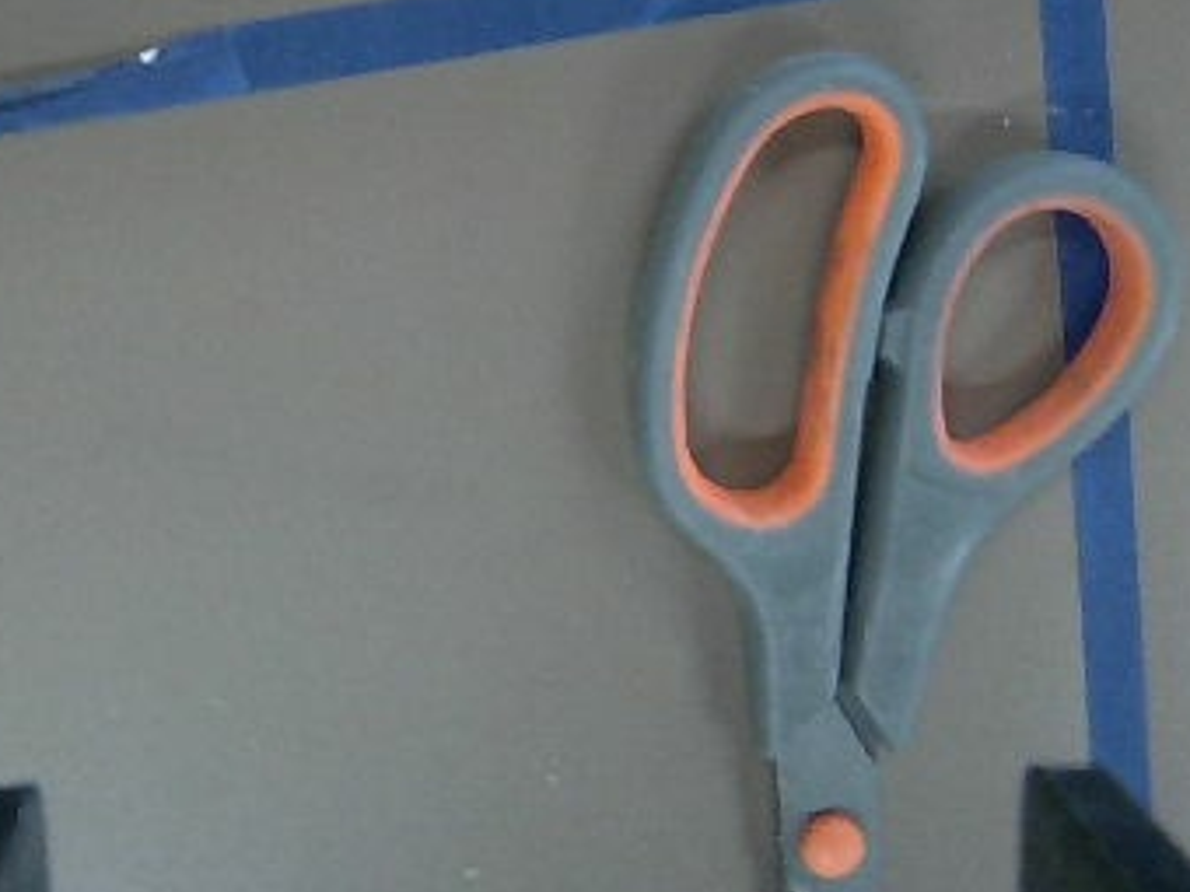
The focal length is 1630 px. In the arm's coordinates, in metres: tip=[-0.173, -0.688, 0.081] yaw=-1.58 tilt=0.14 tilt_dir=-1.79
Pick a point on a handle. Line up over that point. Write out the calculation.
Handle: pixel (936, 484)
Where the gripper would land: (412, 547)
Gap right in the picture ≈ 0.075 m
Gap up in the picture ≈ 0.009 m
Picture right, in the arm's axes = (cos(yaw), sin(yaw)) = (cos(-1.58), sin(-1.58)) = (-0.009, -1.000)
Picture up, in the arm's axes = (-sin(yaw), cos(yaw)) = (1.000, -0.009)
Move = gap right × picture right + gap up × picture up = 0.075 × (-0.009, -1.000) + 0.009 × (1.000, -0.009) = (0.008, -0.075) m
Target = tip + move = (-0.173, -0.688) + (0.008, -0.075) = (-0.165, -0.763) m
Length of the move = √(0.008² + (-0.075)²) = 0.075 m
Already lined up (within 0.02 m)? 0.075 ≥ 0.02, so no
